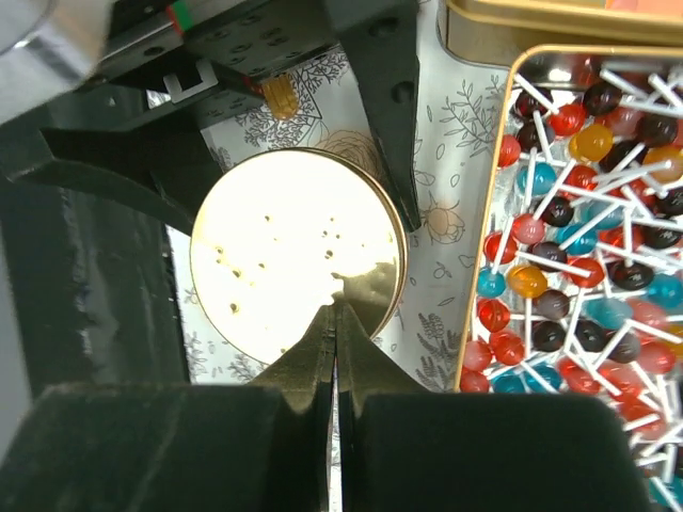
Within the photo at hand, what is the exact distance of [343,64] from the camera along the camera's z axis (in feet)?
0.661

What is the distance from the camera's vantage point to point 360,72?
4.71 inches

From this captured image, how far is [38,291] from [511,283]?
0.281 m

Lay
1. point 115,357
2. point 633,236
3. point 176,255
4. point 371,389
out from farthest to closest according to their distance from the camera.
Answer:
point 115,357 → point 176,255 → point 633,236 → point 371,389

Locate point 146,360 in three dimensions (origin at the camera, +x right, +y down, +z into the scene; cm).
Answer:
(-11.9, 6.1, 25.4)

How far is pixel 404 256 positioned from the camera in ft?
0.482

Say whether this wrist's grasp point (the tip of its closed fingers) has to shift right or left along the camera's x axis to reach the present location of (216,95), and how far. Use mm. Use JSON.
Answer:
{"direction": "left", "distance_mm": 48}

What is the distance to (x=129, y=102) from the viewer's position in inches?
9.21

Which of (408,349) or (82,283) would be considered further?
(82,283)

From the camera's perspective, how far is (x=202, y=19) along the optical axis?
4.05 inches

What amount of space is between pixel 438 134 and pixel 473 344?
3.83 inches

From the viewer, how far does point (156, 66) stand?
0.146 m

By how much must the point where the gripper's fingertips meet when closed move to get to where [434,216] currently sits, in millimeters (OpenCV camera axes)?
(45, -40, 49)

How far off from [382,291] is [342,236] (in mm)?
23

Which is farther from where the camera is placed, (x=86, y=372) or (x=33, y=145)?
(x=86, y=372)

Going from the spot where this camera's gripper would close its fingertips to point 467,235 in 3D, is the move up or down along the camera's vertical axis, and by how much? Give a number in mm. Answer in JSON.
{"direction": "up", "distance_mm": 31}

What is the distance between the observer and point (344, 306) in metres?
0.140

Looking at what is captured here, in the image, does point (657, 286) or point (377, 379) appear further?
point (657, 286)

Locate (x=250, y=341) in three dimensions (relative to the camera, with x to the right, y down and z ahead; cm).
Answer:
(-3.4, 3.0, 15.7)

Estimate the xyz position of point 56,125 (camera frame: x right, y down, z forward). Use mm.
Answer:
(-170, -80, 246)

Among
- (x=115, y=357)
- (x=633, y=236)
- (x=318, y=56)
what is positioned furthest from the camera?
(x=115, y=357)

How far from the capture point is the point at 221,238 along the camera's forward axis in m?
0.155

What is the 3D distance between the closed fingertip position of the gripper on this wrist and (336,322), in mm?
25

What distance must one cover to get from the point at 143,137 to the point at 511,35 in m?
0.150

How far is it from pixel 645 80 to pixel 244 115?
0.176 metres

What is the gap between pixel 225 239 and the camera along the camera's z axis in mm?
155

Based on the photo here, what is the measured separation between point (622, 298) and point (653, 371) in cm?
3.2
